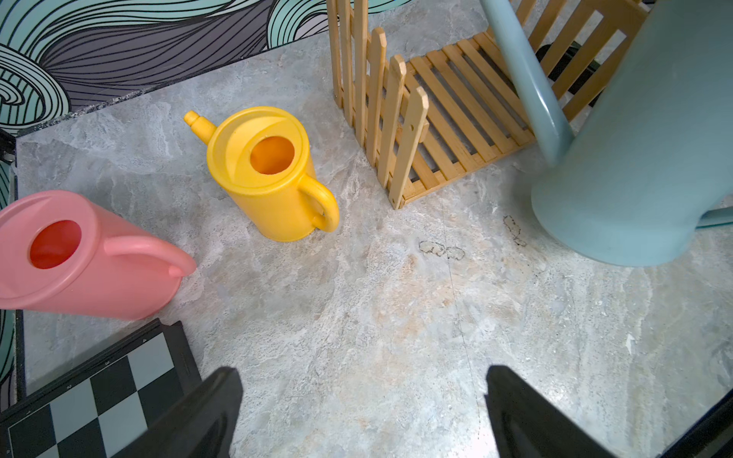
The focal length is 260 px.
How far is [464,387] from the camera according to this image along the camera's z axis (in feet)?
0.912

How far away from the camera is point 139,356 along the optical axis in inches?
9.82

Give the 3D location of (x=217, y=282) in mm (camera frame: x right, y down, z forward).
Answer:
(-176, 57, 312)

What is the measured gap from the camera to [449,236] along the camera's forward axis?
33.6 centimetres

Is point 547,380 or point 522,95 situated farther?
point 547,380

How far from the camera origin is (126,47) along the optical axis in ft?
1.285

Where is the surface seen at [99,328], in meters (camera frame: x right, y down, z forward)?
(-0.301, 0.102, 0.293)

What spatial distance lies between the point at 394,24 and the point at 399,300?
19.10 inches

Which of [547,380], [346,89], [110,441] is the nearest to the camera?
[110,441]

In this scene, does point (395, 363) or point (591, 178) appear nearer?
point (591, 178)

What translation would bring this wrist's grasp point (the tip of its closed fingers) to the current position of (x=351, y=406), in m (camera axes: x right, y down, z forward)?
(-0.011, 0.121, 0.176)

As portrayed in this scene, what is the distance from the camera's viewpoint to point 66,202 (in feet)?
0.713

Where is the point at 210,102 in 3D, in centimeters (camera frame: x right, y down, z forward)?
(-24.3, -19.5, 41.0)

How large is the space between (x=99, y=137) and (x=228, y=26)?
0.845 ft

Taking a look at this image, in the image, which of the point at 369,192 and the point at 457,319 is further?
the point at 369,192

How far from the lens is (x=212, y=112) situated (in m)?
0.404

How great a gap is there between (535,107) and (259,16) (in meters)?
0.453

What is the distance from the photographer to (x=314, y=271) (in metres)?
0.318

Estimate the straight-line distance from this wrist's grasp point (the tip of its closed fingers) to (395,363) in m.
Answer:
0.212

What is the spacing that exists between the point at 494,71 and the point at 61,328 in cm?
67.5

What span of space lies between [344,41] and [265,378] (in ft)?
1.178

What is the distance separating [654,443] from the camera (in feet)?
0.857

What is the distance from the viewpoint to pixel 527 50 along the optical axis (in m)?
0.244

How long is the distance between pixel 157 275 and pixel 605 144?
1.427 feet

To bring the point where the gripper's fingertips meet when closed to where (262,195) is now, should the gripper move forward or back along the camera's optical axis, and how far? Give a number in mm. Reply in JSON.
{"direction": "forward", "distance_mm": 131}

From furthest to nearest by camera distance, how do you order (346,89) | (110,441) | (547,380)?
(346,89), (547,380), (110,441)

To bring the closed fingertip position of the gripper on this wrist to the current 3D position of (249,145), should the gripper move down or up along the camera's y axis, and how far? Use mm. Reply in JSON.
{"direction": "up", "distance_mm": 126}
